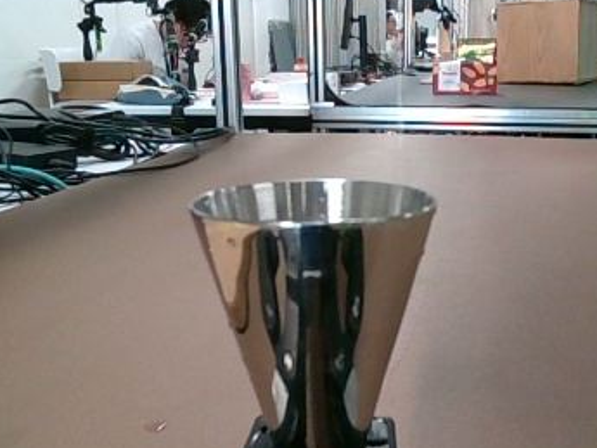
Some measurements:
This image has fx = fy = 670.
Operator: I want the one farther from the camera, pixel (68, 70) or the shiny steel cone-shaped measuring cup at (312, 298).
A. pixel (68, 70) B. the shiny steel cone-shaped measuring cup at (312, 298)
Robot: A
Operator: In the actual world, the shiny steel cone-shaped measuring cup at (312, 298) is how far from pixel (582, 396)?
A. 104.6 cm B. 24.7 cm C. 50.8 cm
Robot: B
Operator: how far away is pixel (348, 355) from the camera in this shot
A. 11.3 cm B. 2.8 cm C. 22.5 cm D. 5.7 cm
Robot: A
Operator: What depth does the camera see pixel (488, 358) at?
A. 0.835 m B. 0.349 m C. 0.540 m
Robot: B
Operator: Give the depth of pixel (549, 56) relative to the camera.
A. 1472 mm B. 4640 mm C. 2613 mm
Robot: C
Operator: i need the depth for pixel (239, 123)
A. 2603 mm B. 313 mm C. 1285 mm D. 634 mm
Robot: C
